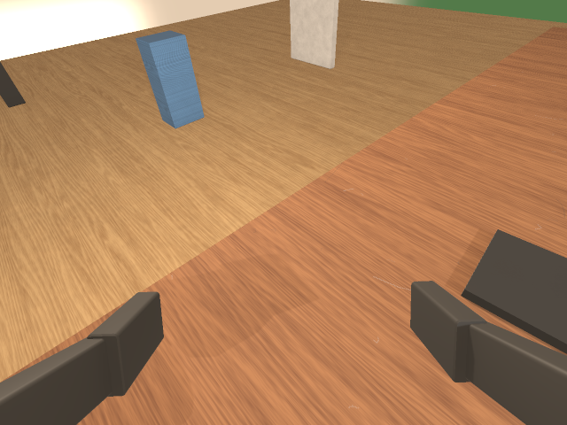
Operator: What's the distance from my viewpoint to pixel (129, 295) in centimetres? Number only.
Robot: 102.8
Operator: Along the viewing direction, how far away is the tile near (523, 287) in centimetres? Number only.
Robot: 18.4
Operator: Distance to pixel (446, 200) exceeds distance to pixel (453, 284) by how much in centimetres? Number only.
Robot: 5.8
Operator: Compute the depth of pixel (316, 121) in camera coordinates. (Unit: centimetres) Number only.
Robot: 187.1
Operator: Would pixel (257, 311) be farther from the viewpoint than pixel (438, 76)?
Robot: No.
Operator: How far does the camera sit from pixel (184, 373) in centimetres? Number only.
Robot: 16.4
